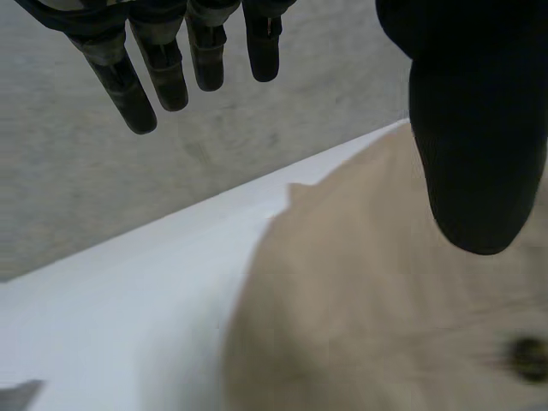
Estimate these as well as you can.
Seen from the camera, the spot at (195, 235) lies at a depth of 52.9 cm.
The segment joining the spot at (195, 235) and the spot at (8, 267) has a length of 35.0 cm.
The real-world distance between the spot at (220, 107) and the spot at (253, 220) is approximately 31.0 cm.
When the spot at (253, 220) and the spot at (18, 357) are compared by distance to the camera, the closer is the spot at (18, 357).
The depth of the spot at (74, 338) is 34.4 cm.
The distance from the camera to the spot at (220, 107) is 70.6 cm.
